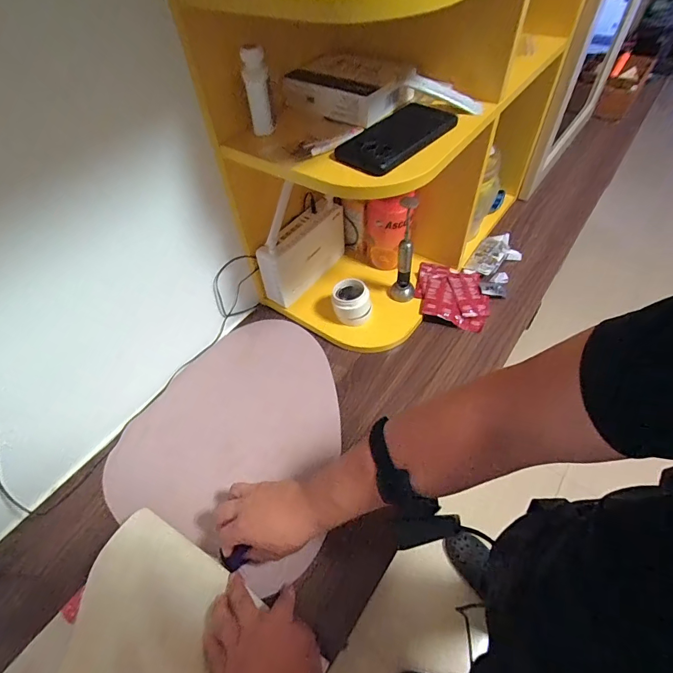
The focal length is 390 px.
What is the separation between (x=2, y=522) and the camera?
0.54m

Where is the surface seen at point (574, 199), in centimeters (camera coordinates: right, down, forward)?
(69.2, -40.0, 116.8)

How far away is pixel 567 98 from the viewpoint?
0.86 meters

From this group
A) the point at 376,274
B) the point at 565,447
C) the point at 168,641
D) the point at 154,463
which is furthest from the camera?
the point at 376,274

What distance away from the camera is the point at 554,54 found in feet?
2.27

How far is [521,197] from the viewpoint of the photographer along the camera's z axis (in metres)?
0.98

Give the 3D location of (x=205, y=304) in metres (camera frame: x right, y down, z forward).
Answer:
(-0.248, -0.062, 0.733)

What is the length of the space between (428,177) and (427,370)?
0.34 m

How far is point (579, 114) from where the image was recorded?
1.12 meters

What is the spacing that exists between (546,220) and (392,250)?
60.3 cm

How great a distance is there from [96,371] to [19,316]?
0.14 m

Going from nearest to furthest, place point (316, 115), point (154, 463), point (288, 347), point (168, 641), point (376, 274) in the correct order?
point (168, 641) < point (316, 115) < point (154, 463) < point (288, 347) < point (376, 274)

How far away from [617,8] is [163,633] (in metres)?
1.53

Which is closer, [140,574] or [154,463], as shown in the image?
[140,574]

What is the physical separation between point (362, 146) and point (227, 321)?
0.43 m

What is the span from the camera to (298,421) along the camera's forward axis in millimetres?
652

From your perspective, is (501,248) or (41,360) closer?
(41,360)

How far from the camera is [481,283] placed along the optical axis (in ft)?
2.57

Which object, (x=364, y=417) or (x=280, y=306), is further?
(x=280, y=306)

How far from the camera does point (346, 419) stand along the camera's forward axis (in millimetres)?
649

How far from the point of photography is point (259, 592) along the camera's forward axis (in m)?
0.49

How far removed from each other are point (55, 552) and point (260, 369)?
38.6 cm

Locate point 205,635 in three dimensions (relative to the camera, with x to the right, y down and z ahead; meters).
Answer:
(-0.141, 0.319, 0.431)
